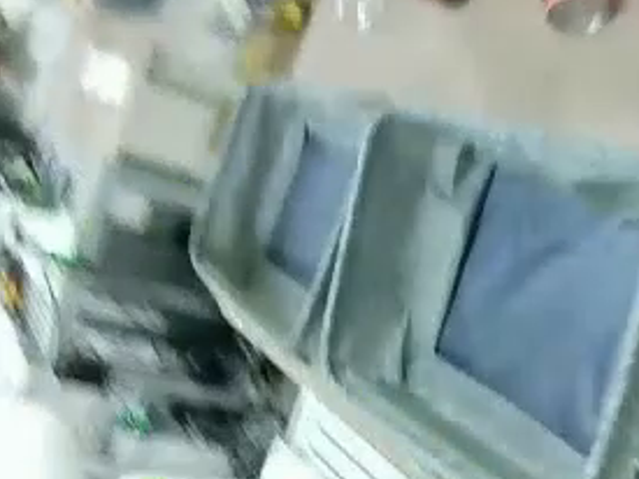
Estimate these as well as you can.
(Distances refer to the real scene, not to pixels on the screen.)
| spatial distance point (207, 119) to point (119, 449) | 1.392 meters |
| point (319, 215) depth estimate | 0.888 meters |
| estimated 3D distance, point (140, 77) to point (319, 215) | 1.443 meters |
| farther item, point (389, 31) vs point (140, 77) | Point (140, 77) |
